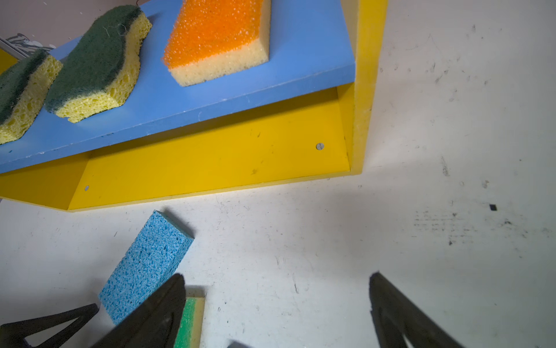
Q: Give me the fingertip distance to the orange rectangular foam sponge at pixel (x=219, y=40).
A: 5.1 inches from the fingertips.
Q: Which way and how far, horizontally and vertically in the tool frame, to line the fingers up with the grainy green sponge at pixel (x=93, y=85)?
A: It's 5.5 inches left and 2.9 inches up in the gripper's frame.
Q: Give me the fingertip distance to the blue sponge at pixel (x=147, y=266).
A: 9.3 inches from the fingertips.
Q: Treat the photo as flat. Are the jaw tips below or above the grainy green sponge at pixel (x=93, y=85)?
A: In the photo, the jaw tips are below the grainy green sponge at pixel (x=93, y=85).
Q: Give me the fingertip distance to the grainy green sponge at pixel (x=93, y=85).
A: 7.3 inches from the fingertips.
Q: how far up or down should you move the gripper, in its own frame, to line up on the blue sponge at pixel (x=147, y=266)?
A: For the arm to point straight at the blue sponge at pixel (x=147, y=266), its up/down shift in gripper coordinates is 5.1 inches down.
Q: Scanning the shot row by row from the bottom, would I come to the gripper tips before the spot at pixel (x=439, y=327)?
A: No.
